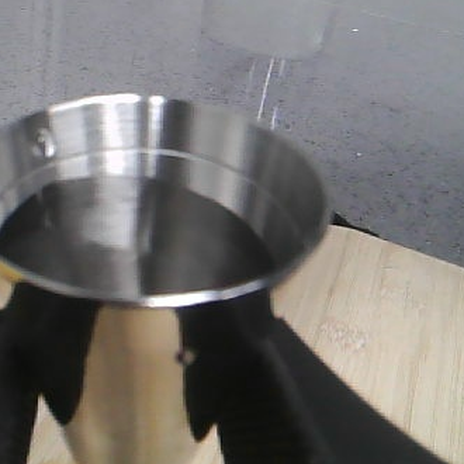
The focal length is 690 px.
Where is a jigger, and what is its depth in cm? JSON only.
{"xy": [135, 225], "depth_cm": 11.0}
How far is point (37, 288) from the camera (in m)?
0.072
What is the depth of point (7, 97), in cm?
49.6
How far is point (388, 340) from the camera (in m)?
0.307
